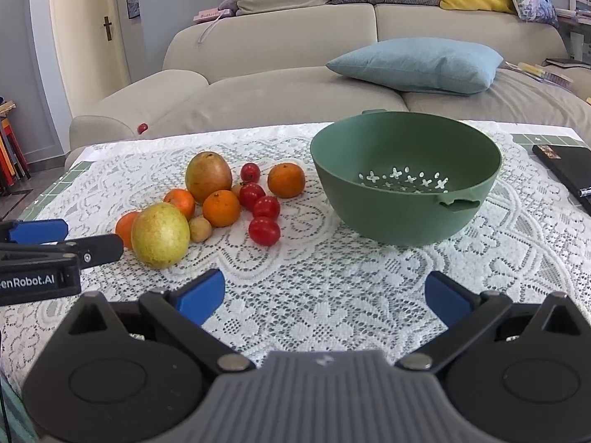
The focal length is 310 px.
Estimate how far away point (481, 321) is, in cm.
6.9
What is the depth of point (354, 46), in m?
1.16
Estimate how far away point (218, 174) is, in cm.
35.8
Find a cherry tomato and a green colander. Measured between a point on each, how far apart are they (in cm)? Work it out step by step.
Cherry tomato: pixel (264, 231), depth ≈ 30.2 cm
Green colander: pixel (407, 178), depth ≈ 39.9 cm
Offset in the image plane ≈ 17.7 cm
Depth offset = 39.9 − 30.2 = 9.7 cm
Total distance = √(offset in the image plane² + depth offset²) = √(17.7² + 9.7²) = 20.2 cm
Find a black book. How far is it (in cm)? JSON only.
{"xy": [577, 167], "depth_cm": 37.3}
